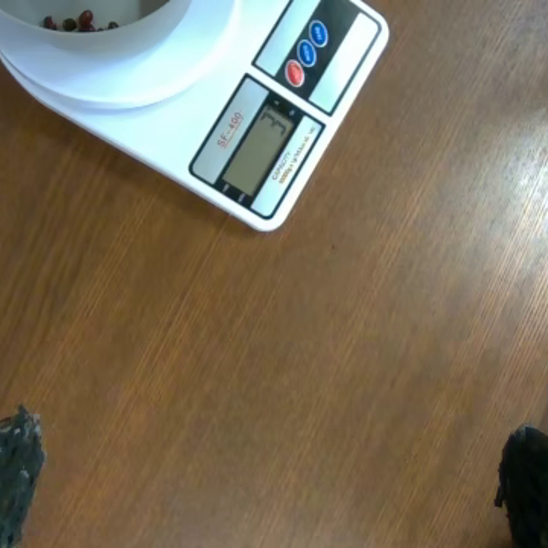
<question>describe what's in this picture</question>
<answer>a white digital scale with a white container holding some small dark red bits sits on a brown wood-grain table, with dark gripper tips at the lower left and right edges.</answer>
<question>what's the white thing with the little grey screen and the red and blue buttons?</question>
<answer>a digital kitchen scale</answer>
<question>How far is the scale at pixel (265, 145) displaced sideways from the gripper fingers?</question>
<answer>left: 0.8 cm</answer>
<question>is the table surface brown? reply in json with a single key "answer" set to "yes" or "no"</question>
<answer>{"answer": "yes"}</answer>
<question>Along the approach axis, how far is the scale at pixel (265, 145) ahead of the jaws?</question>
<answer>22.1 cm</answer>
